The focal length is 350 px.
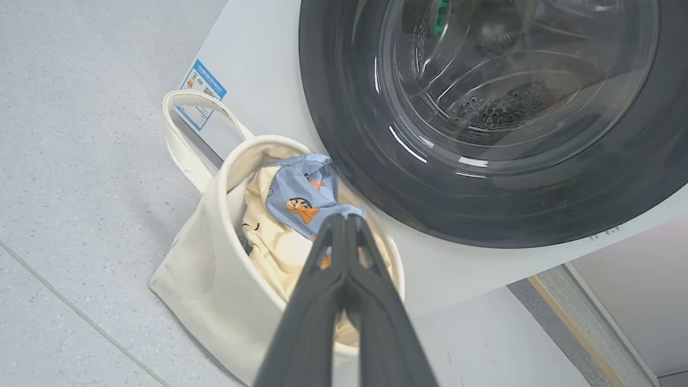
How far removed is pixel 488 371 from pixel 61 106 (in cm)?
113.7

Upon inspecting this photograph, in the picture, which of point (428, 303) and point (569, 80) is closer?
point (569, 80)

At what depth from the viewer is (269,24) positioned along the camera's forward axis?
48.8 centimetres

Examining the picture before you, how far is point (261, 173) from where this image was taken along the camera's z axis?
500mm

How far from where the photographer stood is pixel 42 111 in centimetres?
51.7

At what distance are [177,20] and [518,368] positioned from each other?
138.7 centimetres

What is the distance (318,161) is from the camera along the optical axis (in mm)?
500

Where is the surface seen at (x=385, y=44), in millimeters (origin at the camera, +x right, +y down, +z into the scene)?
(54, -196, 453)

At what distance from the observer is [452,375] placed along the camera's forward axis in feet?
2.763

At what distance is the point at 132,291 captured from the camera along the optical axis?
1.554 feet

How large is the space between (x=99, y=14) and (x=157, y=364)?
0.669 meters

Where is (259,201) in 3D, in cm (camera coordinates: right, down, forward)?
(-11.6, 1.2, 48.2)

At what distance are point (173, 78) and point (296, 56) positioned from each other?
1.230 feet

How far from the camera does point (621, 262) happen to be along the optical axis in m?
1.471

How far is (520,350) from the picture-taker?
1.151 m

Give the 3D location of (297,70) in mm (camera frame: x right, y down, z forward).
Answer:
(-67, -177, 503)

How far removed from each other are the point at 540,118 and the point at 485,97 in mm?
74

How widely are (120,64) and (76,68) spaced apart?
8.1 centimetres

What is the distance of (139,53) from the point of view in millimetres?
705

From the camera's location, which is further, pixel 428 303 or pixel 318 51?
pixel 428 303

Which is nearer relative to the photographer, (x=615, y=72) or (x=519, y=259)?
(x=615, y=72)
